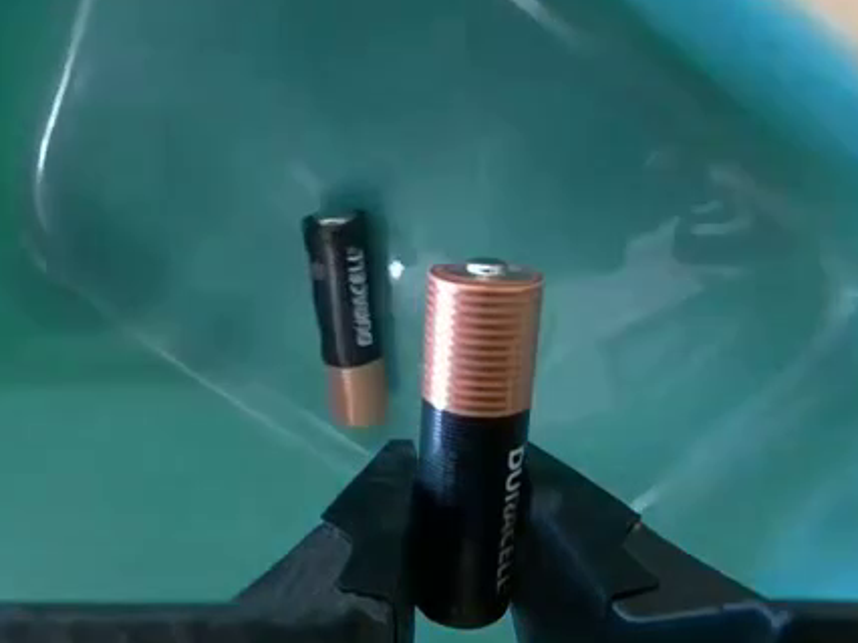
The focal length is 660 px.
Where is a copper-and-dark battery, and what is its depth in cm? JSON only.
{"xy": [484, 291], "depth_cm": 7.5}
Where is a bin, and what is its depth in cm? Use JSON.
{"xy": [49, 158], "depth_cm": 15.6}
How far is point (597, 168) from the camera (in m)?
0.132
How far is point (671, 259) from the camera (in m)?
0.137
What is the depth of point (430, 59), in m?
0.129
